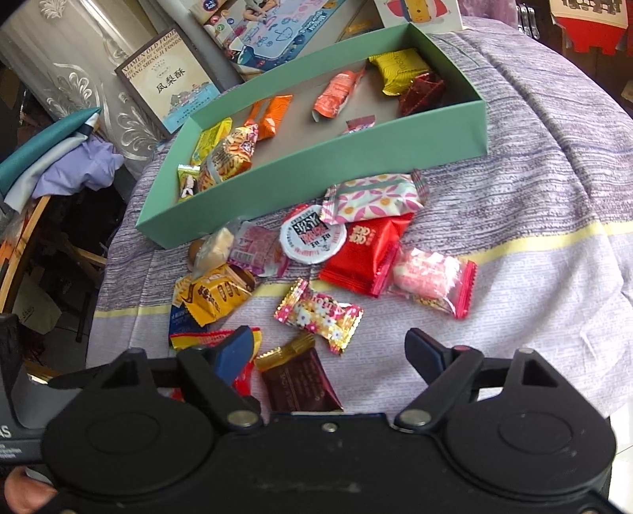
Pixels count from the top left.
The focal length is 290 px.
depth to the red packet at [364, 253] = 0.203 m.
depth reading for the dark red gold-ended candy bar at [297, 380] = 0.184 m.
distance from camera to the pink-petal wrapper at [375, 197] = 0.209 m.
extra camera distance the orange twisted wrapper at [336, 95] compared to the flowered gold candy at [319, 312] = 0.121 m.
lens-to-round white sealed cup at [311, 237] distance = 0.215 m.
